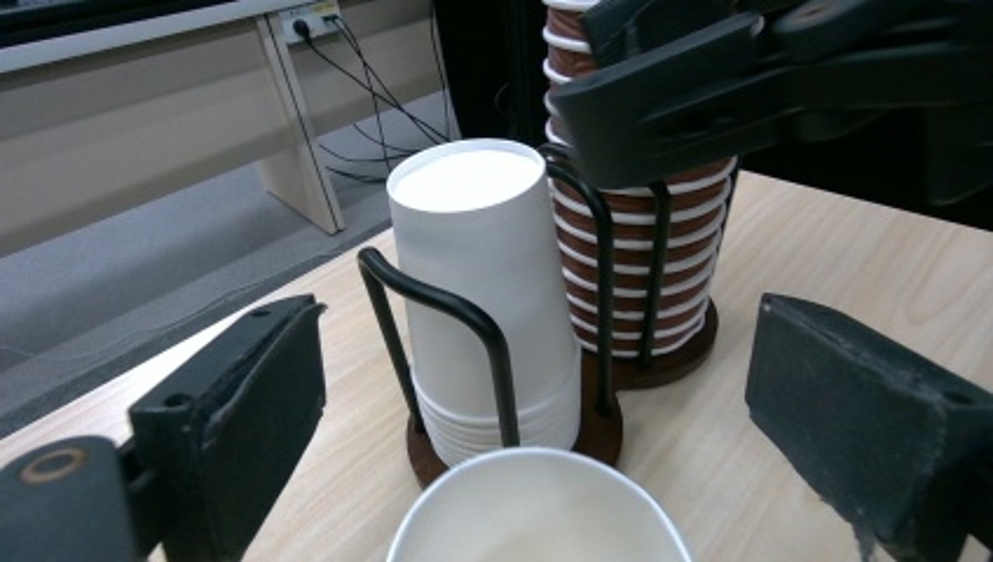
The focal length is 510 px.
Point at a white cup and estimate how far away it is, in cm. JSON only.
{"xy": [532, 502], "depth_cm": 15.3}
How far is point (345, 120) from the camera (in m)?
1.522
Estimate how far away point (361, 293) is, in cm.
36.5
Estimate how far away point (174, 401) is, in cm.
6.2
